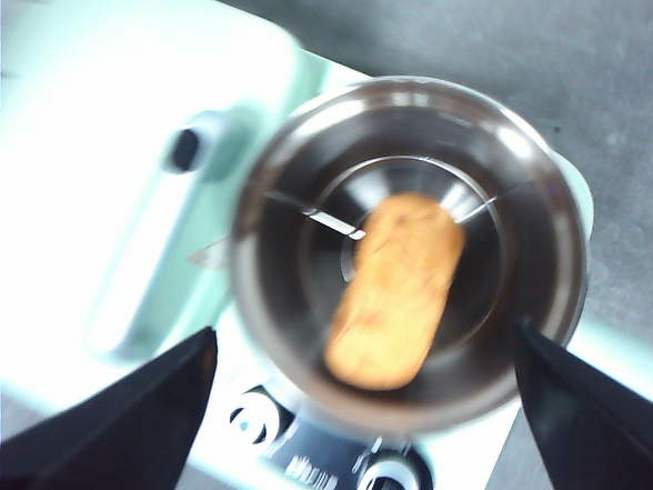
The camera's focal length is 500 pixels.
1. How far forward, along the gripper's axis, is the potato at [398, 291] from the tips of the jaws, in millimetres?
81 mm
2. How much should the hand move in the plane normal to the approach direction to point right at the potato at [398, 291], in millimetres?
Right 13 mm and down 31 mm
